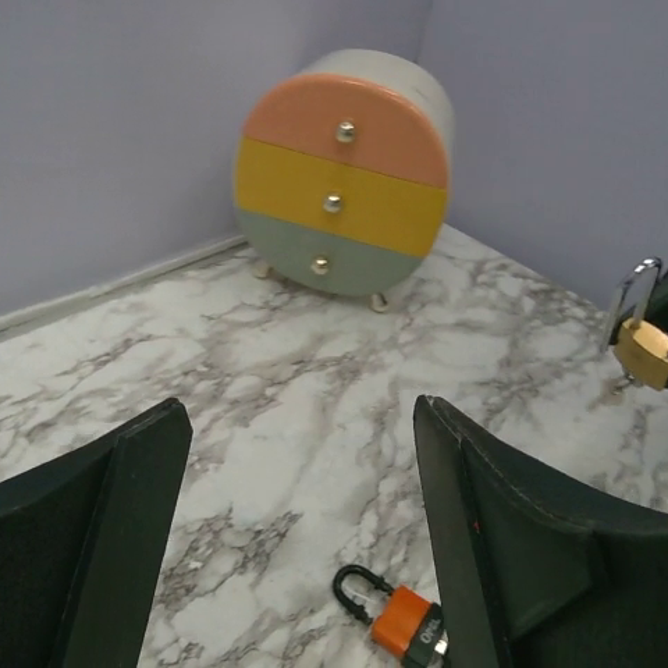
Operator: From the tips of the fingers, how far forward along the approach axis is the brass padlock at (650, 355) in inches? Roughly is fine. Tell me briefly.
Robot: Close to 3in.
Operator: Looking at the image, how far left or right of the fingertips is the brass padlock at (650, 355) in inches? Roughly is fine. Answer in a sentence.
Robot: I'd say 6in right.
Operator: What's the distance from the claw tips to the orange padlock at (409, 626) in inches? Roughly is fine. Tell me briefly.
Robot: Around 11in to the orange padlock at (409, 626).
